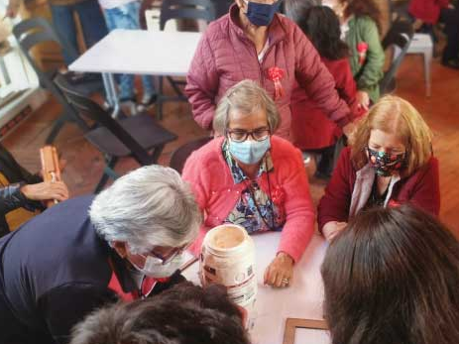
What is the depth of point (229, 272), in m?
1.014
